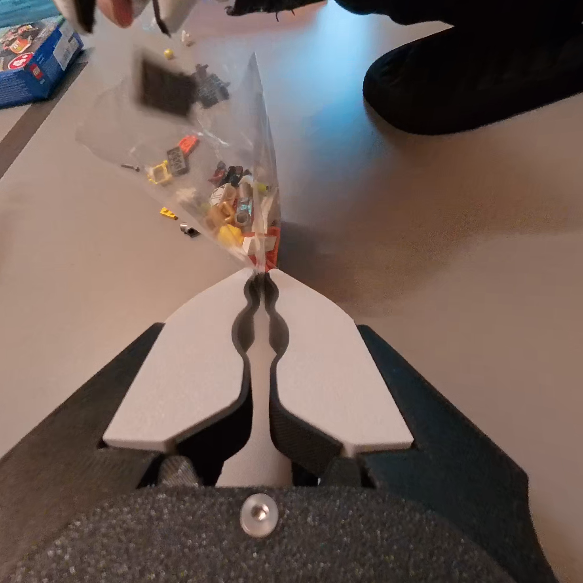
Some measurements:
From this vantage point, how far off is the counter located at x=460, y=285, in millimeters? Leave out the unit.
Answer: 196
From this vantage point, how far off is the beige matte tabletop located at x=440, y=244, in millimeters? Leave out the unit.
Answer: 213
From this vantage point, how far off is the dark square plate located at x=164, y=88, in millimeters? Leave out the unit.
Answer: 121
